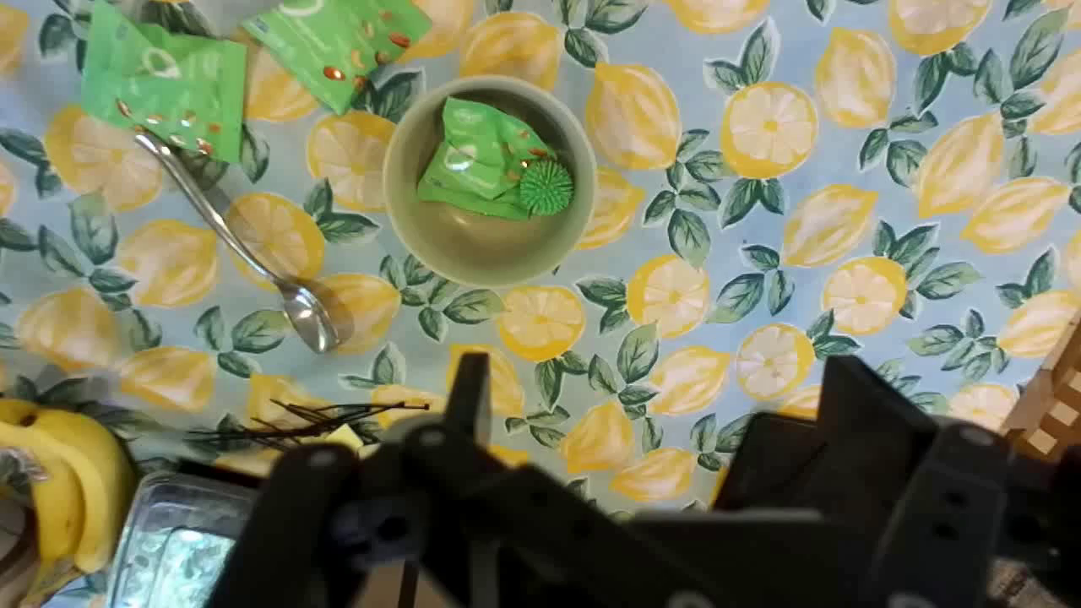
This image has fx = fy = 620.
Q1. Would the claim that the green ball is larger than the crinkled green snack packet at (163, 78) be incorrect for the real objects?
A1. yes

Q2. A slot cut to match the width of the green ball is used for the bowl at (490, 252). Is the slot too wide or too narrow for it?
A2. too narrow

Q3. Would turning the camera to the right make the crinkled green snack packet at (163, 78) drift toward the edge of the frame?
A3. yes

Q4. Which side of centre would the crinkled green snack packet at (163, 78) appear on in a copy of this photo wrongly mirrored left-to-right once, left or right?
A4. right

